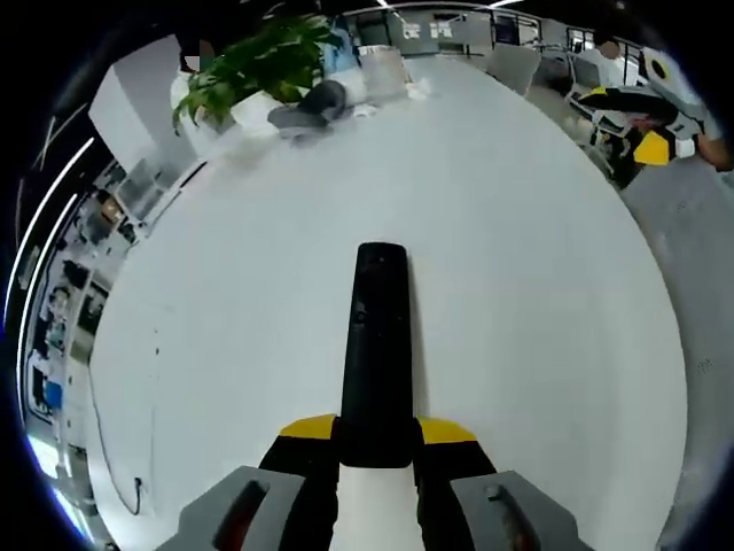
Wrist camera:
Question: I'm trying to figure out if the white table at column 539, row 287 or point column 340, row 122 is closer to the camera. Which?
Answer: Of point column 340, row 122 and the white table at column 539, row 287, the one nearer the lens is the white table at column 539, row 287.

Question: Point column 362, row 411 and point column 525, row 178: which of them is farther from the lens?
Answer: Depth comparison of point column 362, row 411 and point column 525, row 178: the farther is point column 525, row 178.

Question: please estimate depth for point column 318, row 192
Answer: The camera is separated from point column 318, row 192 by 0.257m.

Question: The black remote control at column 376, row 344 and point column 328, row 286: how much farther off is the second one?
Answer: The distance from the camera to point column 328, row 286 exceeds that to the black remote control at column 376, row 344 by 0.069m.

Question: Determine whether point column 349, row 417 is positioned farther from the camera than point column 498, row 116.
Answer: no

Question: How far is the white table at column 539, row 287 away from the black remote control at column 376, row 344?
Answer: From the white table at column 539, row 287 to the black remote control at column 376, row 344 it is 0.126m.

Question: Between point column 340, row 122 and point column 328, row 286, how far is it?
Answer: As the crow flies, point column 328, row 286 to point column 340, row 122 is 0.366m.

